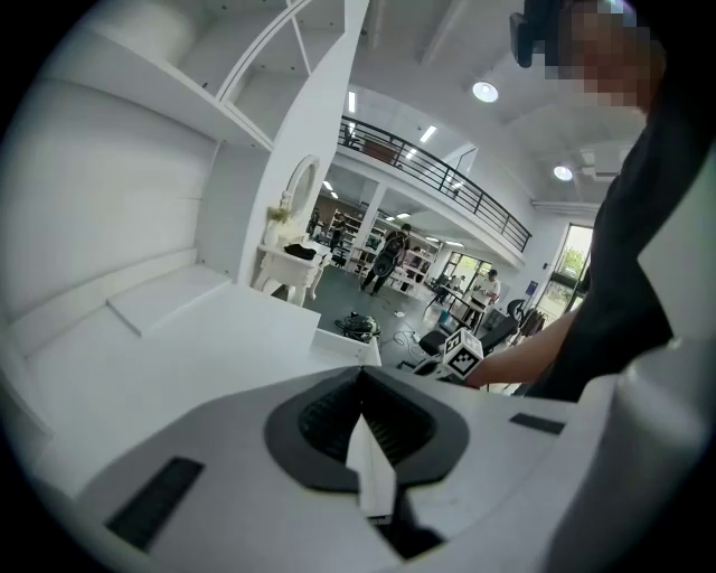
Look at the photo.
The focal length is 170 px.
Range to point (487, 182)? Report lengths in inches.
roughly 159.1in

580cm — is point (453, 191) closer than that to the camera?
yes

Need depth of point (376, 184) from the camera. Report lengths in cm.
roughly 384.7cm

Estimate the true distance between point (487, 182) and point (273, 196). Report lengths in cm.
roughly 612.6cm

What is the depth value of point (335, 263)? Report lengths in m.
roughly 4.516m

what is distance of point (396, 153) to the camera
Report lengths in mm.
roughly 3621mm

